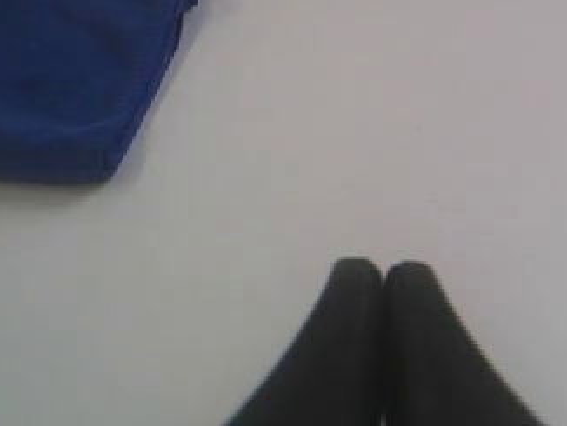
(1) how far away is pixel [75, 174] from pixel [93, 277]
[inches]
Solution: Just about 2.1 in.
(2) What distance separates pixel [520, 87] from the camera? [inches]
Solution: Maybe 16.1 in.
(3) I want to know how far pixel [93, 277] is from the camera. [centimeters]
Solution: Close to 32.6 cm.
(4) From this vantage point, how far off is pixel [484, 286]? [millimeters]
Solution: That's 320 mm.
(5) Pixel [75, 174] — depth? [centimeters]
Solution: Its depth is about 36.0 cm.
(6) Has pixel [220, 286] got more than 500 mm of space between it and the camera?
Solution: no
